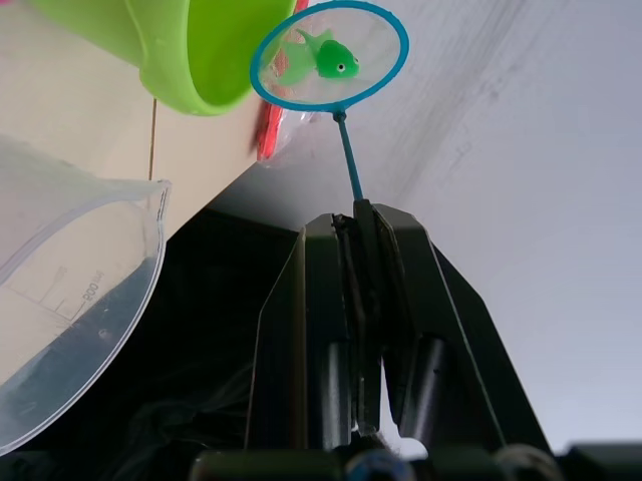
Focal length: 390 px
[request] Looking at this photo, what's the depth of the surface at 435,280? Answer in a sentence.
[reply] Measured from the camera, the surface at 435,280 is 6.6 centimeters away.
[request] The surface at 553,26 is how far from the camera? Answer in a sentence.
[reply] The z-distance from the camera to the surface at 553,26 is 63.2 centimeters.
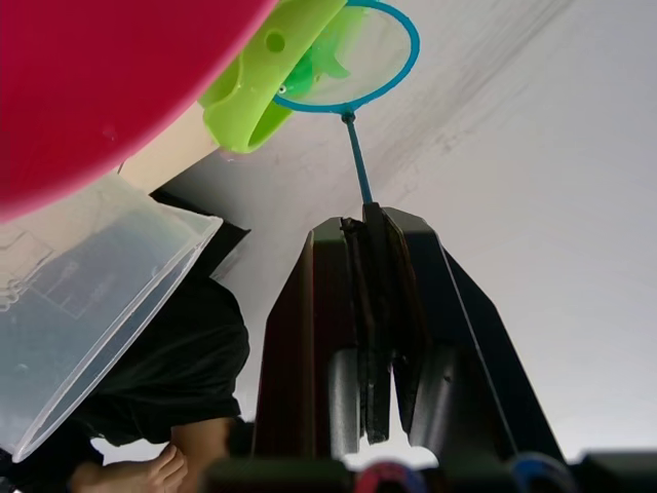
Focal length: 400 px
[request] Looking at this photo, what's the depth of the surface at 123,406? Answer in a sentence.
[reply] Measured from the camera, the surface at 123,406 is 86.0 centimeters away.
[request] The surface at 277,440 is how far from the camera? Answer in a sentence.
[reply] The z-distance from the camera to the surface at 277,440 is 6.1 centimeters.
